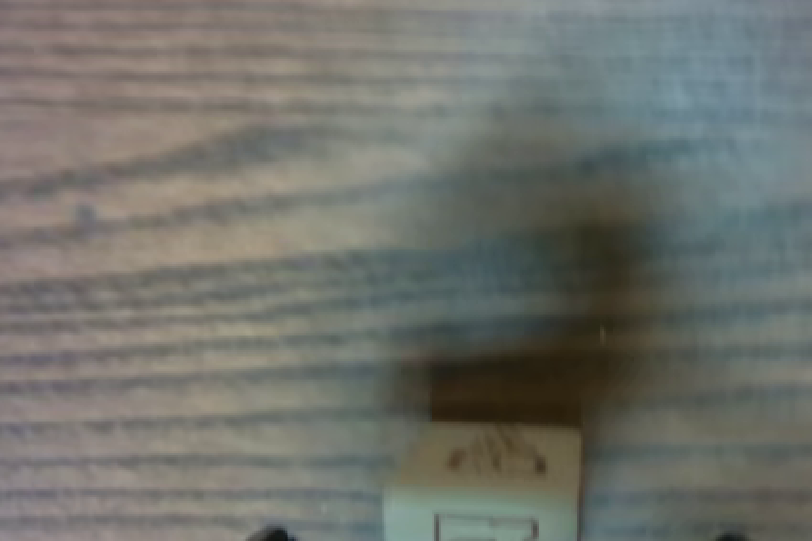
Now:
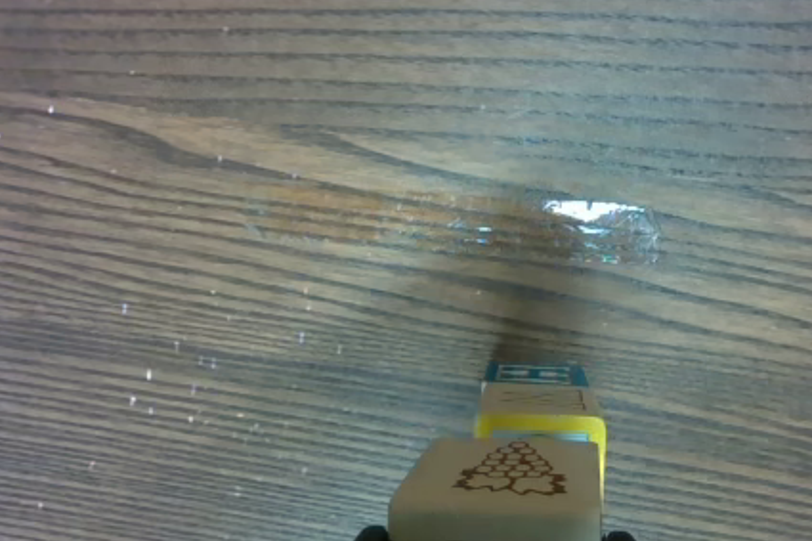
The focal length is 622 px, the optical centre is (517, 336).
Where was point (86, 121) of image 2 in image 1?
out of view
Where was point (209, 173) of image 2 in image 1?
out of view
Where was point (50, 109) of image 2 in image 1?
out of view
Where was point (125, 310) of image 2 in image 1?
out of view
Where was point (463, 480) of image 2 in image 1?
on the gripper
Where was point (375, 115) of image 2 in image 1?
out of view
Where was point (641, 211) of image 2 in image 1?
out of view
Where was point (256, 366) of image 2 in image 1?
out of view
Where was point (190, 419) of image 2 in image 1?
out of view
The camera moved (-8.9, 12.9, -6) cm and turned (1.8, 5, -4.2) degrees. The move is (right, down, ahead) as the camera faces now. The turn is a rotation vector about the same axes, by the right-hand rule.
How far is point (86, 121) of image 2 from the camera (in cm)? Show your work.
In image 1: out of view, so can't triangulate
Estimated depth ≈ 19.4 cm
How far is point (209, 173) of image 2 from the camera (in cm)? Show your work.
In image 1: out of view, so can't triangulate
Estimated depth ≈ 19.5 cm
